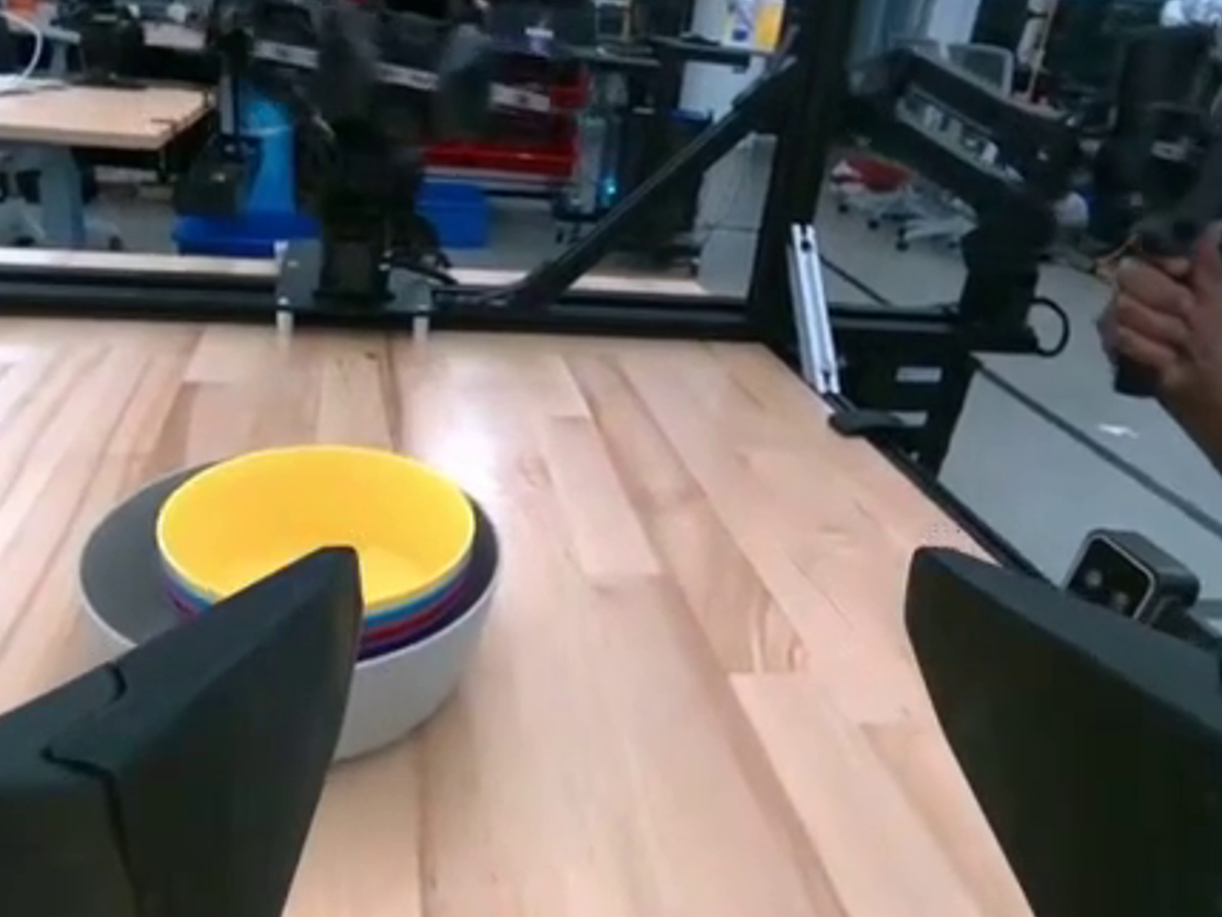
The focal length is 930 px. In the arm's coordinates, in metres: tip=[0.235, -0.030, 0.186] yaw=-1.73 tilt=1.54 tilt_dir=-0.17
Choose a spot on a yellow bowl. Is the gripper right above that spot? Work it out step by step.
Yellow bowl: at (280, 502)
Where the gripper would land: below the image
Offset right in the image ≈ -0.116 m
Offset up in the image ≈ 0.262 m
Image right, in the arm's axes = (cos(yaw), sin(yaw)) = (cos(-1.73), sin(-1.73)) = (-0.159, -0.987)
Image up, in the arm's axes = (-sin(yaw), cos(yaw)) = (0.987, -0.159)
Move = offset right × image right + offset up × image up = -0.116 × (-0.159, -0.987) + 0.262 × (0.987, -0.159) = (0.277, 0.073) m
Goal = tip + move = (0.235, -0.030) + (0.277, 0.073) = (0.512, 0.043) m
Length of the move = √(0.277² + 0.073²) = 0.286 m
Lined up (within 0.02 m)? 0.286 ≥ 0.02, so no
